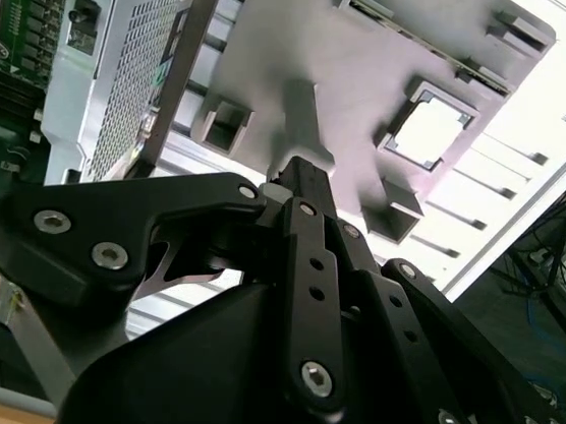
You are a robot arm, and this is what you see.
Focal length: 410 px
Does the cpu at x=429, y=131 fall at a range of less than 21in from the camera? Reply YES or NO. YES.
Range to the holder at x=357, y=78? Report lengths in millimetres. Approx. 317mm.
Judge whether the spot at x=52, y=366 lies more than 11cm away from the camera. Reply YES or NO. NO.
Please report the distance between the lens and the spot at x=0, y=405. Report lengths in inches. Approx. 32.0in.
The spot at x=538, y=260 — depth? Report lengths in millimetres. Approx. 1395mm.
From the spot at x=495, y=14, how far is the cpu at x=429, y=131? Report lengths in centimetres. Approx. 9.3cm.
